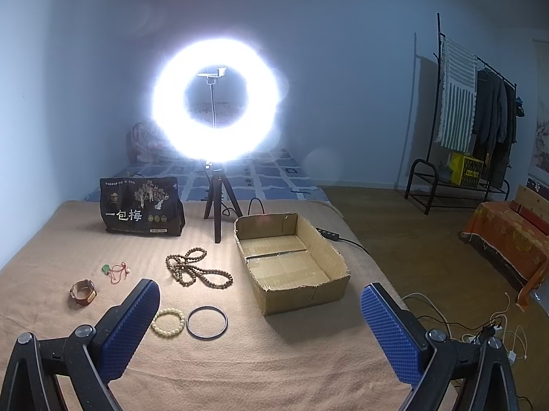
If a pan meant to centre the clothes rack located at (446, 198) went the wrong way, which edge of the view would the clothes rack located at (446, 198) drift toward, right or left?
Options: right | left
right
The black snack bag located at (134, 205) would linger in the frame longest under a pan in which direction, left or right?
Options: left | right
left
